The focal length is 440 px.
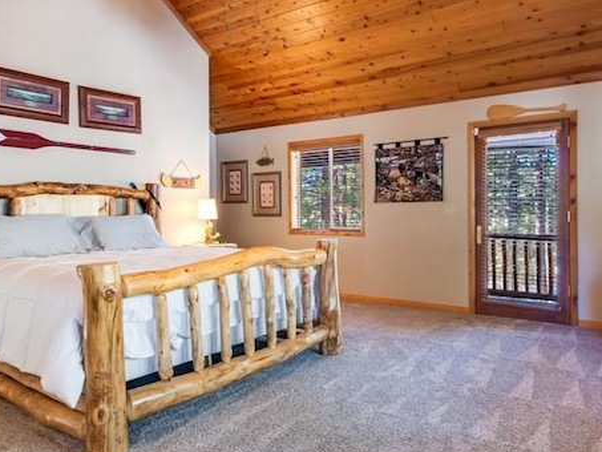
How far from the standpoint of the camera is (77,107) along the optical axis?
4.22 meters

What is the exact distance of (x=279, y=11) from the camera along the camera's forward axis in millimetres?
4245

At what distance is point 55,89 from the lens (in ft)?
13.3

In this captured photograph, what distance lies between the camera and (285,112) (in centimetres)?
584

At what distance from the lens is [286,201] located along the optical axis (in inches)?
241

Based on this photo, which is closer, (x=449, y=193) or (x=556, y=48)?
(x=556, y=48)

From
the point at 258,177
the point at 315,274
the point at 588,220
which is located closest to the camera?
the point at 315,274

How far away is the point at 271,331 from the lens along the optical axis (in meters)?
2.82

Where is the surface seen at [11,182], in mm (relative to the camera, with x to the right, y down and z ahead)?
(-2430, -367, 3833)

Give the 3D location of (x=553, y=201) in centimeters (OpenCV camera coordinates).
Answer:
(253, -25, 425)

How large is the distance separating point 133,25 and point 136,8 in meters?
0.19

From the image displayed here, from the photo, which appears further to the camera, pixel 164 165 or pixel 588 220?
pixel 164 165

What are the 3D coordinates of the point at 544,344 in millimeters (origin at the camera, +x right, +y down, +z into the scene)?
(2018, 984, 3533)

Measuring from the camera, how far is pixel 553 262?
191 inches

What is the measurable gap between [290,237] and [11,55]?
11.9ft

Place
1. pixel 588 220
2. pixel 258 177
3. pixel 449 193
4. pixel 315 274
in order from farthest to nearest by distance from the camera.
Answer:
pixel 258 177, pixel 449 193, pixel 588 220, pixel 315 274

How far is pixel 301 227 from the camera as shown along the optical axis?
6093mm

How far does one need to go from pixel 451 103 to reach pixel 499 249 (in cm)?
189

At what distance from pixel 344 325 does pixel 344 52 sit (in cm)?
278

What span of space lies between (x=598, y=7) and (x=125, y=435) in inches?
167

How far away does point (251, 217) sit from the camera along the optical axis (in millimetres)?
6512

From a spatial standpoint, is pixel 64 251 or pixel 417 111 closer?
pixel 64 251

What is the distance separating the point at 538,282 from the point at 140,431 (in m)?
4.51
